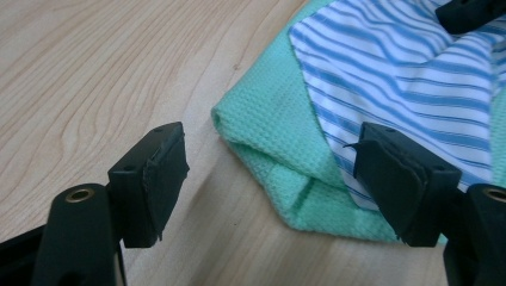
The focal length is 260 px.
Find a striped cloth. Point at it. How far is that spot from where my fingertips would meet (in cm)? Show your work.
Where the fingertips would meet: pixel (276, 147), depth ~ 11.2 cm
Striped cloth: pixel (401, 75), depth ~ 11.3 cm
Forward = object depth - fingertip depth = 11.3 - 11.2 = 0.1 cm
Right of the fingertips ~ 5.5 cm
Down from the fingertips ~ -3.2 cm
Straight-line distance = sqrt(forward**2 + right**2 + down**2) = sqrt(0.1**2 + 5.5**2 + (-3.2)**2) = 6.4 cm
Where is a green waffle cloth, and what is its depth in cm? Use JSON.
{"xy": [264, 117], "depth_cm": 9.6}
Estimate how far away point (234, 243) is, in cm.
10.6
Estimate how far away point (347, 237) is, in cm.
10.8
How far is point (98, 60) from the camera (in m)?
0.145
